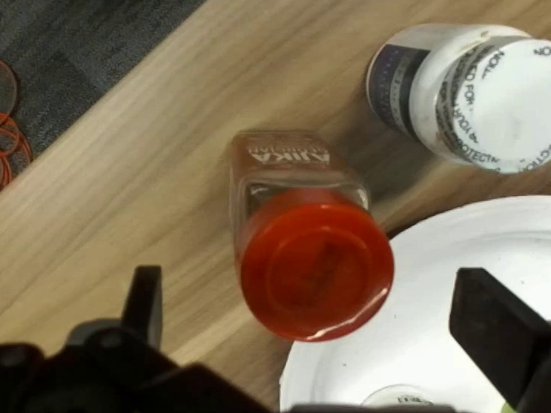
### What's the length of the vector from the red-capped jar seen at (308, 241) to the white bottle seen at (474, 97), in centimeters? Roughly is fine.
Around 7 cm, point to point.

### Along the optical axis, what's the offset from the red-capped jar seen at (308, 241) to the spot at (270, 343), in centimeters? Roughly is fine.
It's 13 cm farther away.

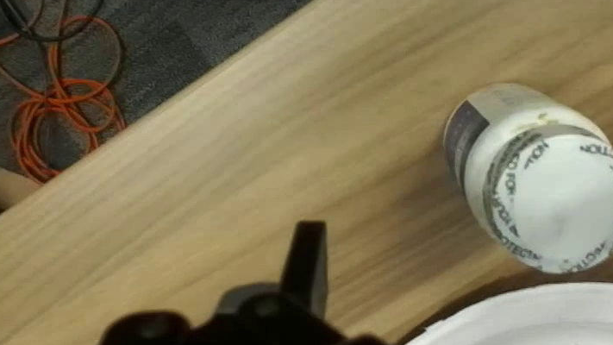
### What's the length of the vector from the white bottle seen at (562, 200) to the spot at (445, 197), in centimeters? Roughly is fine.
Around 9 cm, point to point.

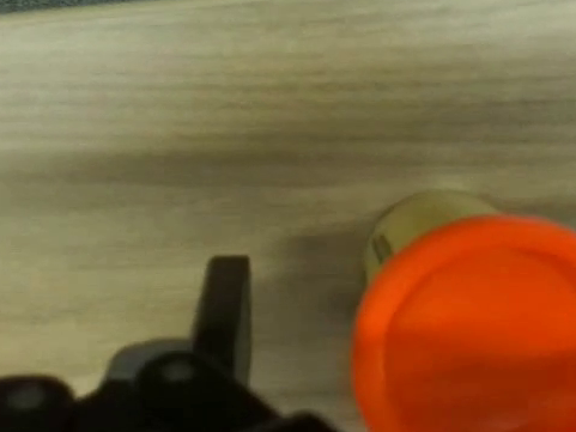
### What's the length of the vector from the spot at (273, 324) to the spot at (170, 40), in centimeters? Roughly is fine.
Around 7 cm, point to point.

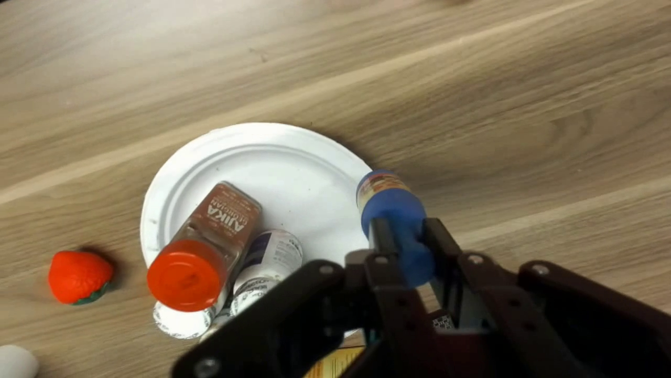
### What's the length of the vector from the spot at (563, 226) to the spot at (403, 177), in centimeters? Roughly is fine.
Around 15 cm, point to point.

